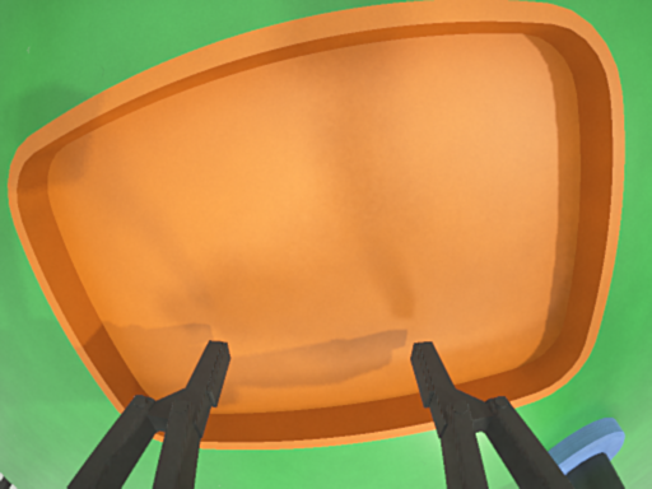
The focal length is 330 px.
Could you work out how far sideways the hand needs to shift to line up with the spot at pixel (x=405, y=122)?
Right: 0.028 metres.
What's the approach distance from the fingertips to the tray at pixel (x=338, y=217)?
0.014 metres.
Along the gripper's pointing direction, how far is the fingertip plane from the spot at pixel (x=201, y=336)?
0.013 metres.
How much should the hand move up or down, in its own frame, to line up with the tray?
Up: 0.050 metres.
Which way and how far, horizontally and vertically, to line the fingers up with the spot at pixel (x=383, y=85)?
Right: 0.021 metres, up: 0.094 metres.
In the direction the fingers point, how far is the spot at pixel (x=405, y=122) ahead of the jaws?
0.015 metres.
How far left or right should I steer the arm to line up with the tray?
Right: 0.006 metres.
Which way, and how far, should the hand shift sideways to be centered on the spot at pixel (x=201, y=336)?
Left: 0.053 metres.
